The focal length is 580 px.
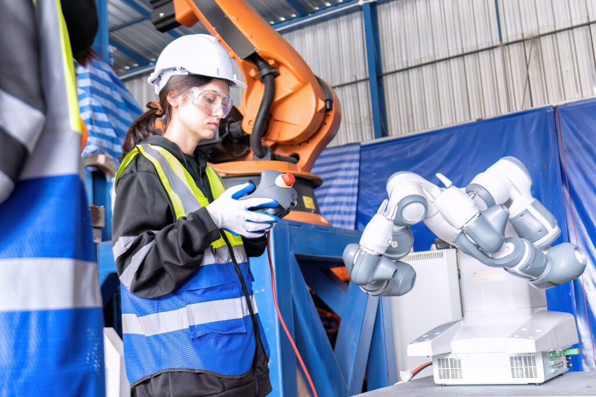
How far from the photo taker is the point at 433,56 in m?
8.86

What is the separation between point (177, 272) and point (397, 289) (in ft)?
3.02

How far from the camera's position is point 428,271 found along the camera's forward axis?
366 cm

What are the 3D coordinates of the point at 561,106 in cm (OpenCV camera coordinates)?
(280, -97, 614)

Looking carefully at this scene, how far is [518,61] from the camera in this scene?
8.16 m

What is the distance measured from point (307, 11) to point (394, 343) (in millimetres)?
7201

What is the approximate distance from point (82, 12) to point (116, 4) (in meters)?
9.18

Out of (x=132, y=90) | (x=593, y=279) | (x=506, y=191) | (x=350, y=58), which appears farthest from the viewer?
(x=132, y=90)

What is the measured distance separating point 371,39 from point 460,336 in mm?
7716

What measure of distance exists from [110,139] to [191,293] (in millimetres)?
2317

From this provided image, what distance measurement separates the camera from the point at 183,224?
4.75ft

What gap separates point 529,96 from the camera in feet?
26.2

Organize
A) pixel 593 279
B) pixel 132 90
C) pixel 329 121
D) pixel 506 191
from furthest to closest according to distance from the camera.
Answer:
pixel 132 90
pixel 593 279
pixel 329 121
pixel 506 191

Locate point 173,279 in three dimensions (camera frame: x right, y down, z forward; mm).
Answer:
(-320, 207, 1487)

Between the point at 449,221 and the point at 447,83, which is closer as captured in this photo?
the point at 449,221

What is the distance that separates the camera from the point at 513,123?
20.9 ft

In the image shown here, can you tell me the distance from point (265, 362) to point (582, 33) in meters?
7.83

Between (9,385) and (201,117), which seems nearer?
(9,385)

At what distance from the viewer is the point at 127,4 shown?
30.3ft

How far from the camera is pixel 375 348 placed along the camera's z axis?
357 centimetres

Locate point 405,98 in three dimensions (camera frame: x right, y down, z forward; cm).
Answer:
(166, -155, 892)

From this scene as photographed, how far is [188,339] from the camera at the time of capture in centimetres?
153

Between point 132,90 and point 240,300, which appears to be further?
point 132,90
